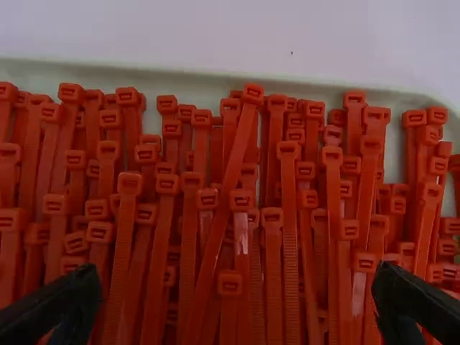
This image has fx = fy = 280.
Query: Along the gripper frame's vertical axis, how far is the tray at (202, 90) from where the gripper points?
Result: 0.050m up
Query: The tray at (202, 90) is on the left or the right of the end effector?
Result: left
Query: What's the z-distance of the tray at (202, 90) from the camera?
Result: 0.138m
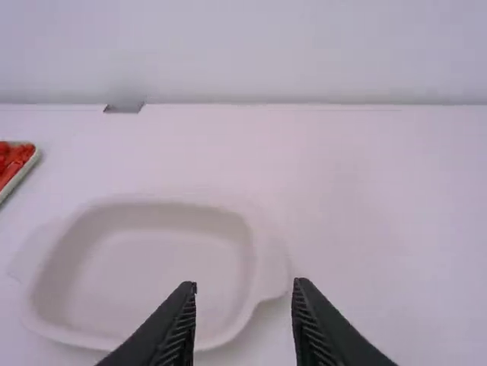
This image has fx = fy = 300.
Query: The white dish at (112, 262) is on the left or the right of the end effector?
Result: left
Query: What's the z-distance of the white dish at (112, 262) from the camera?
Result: 0.297m
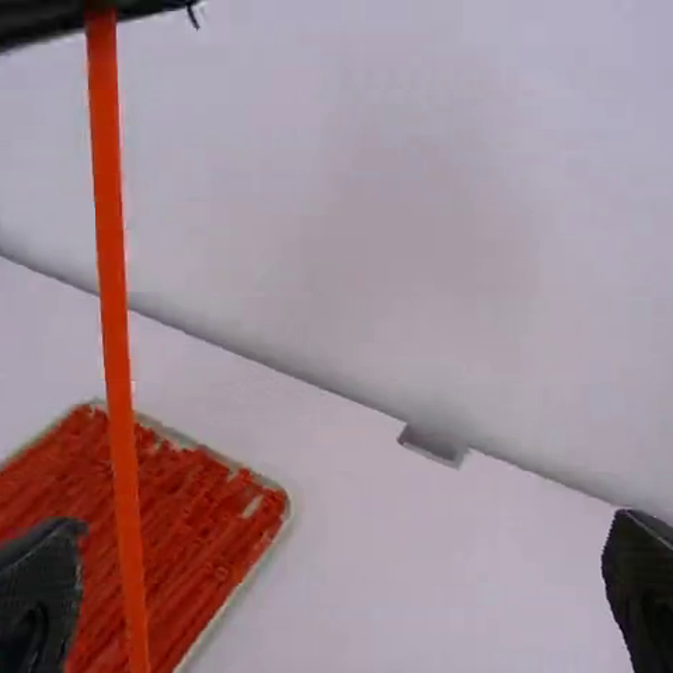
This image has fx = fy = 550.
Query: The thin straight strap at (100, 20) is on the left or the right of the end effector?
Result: left
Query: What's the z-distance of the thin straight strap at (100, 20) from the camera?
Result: 0.115m
